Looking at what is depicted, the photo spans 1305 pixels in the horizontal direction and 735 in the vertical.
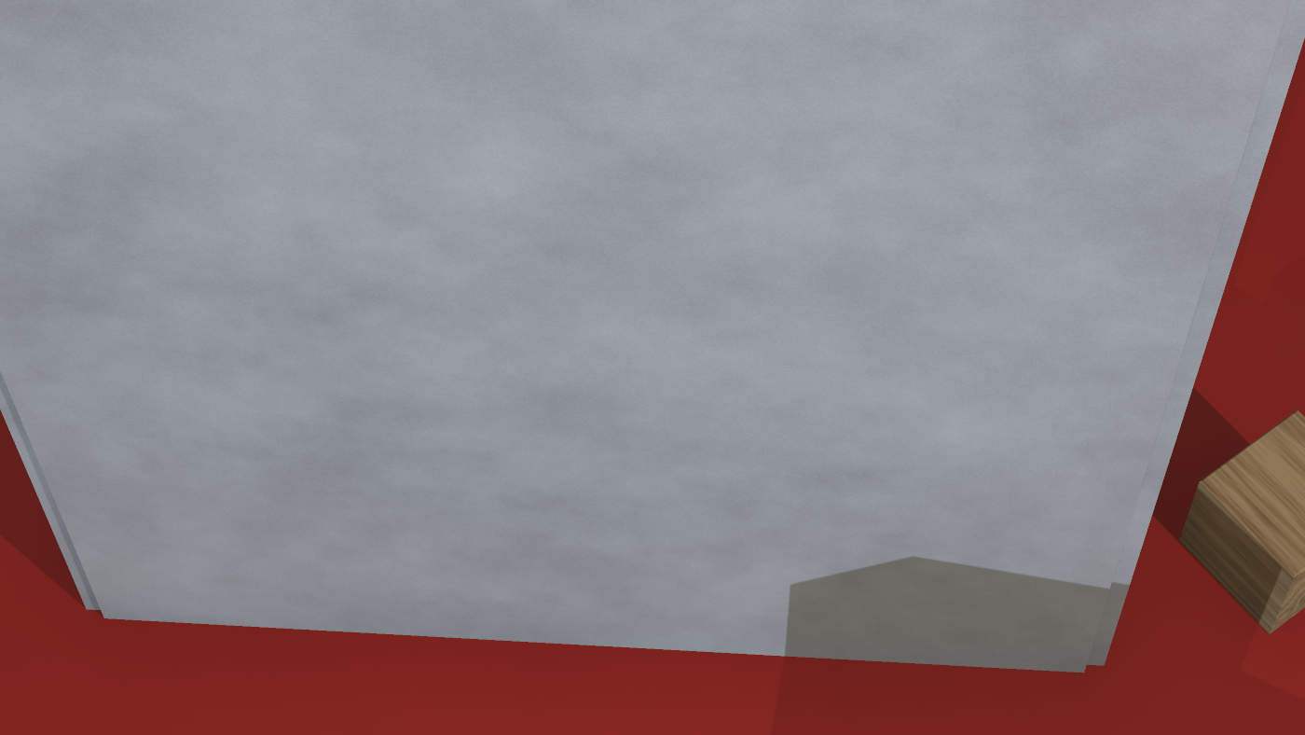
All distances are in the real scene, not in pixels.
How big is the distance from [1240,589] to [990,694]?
10.8 centimetres

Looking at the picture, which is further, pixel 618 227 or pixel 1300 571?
pixel 1300 571

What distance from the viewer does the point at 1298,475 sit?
1078mm

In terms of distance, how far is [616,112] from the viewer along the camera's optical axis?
787 mm

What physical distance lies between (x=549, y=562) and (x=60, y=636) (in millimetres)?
210

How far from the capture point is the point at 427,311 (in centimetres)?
88.8

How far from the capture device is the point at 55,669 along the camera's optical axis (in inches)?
43.25

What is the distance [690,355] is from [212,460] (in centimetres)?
19.2

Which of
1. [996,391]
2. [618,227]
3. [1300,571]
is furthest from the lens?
[1300,571]

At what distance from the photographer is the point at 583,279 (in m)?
0.866

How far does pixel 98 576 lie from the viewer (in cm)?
107.6

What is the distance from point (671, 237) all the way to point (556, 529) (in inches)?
8.04

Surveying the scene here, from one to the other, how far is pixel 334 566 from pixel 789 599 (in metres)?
0.173

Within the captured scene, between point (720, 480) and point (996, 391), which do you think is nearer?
point (996, 391)

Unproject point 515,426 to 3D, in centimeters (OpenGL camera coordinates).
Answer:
(-4.7, -2.0, -95.1)

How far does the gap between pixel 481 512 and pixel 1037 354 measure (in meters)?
0.228

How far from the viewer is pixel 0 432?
1.153 meters

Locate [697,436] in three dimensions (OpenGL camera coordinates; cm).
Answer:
(1.5, -2.3, -94.8)

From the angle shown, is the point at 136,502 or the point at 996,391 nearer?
the point at 996,391

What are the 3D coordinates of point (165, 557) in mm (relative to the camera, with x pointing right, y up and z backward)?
(-185, -72, -1057)

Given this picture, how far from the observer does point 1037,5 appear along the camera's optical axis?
0.733 metres

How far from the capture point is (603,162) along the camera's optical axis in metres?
0.809

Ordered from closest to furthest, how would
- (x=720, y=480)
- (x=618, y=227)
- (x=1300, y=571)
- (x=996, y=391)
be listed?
(x=618, y=227)
(x=996, y=391)
(x=720, y=480)
(x=1300, y=571)
